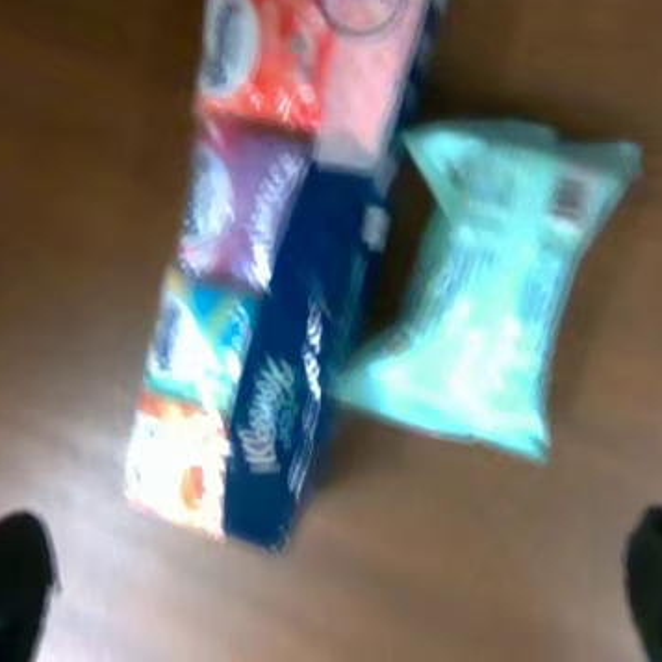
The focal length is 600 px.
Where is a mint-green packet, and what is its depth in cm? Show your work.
Pixel: (451, 375)
Edge pixels: (445, 436), (530, 125)
Apparent span = sqrt((530 - 445)^2 + (436 - 125)^2) = 322 px
True span ≈ 12.1 cm
Distance = focal length * true span / apparent span = 600 * 12.1 / 322 = 22.5 cm
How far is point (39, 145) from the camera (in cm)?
29.1
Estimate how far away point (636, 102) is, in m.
0.222
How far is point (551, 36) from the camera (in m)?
0.225
